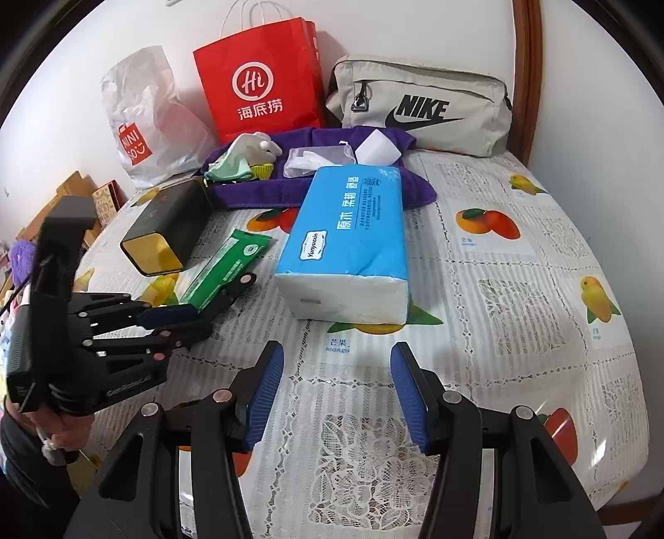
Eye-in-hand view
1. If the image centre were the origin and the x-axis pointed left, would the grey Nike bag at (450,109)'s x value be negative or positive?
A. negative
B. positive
A
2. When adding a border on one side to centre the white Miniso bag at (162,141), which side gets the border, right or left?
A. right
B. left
B
